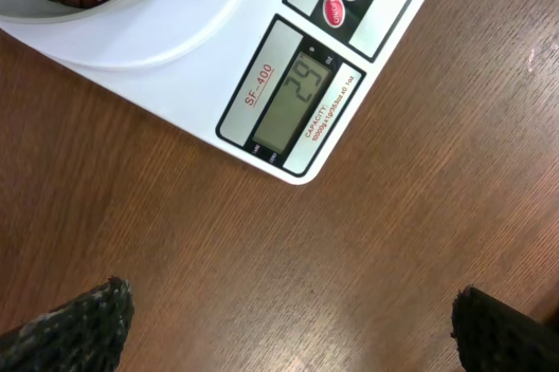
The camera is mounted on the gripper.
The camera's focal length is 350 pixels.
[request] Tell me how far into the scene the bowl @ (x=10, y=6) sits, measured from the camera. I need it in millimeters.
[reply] 114 mm
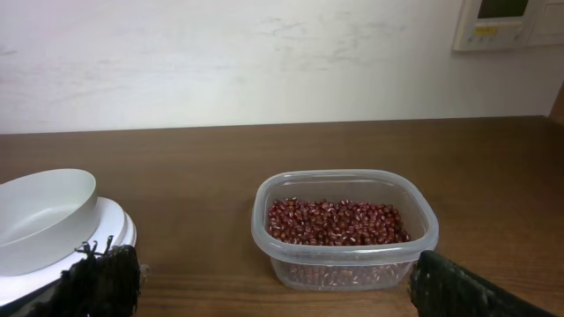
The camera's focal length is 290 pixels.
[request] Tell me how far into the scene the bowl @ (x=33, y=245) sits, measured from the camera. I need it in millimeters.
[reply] 236 mm
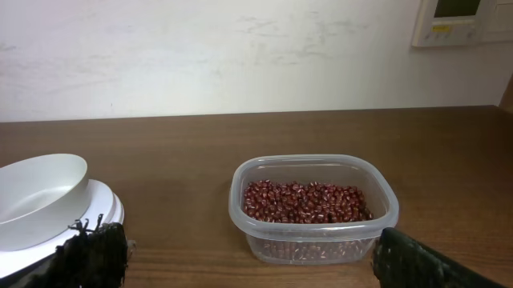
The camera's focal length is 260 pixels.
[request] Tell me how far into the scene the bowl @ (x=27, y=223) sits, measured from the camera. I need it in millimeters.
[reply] 234 mm
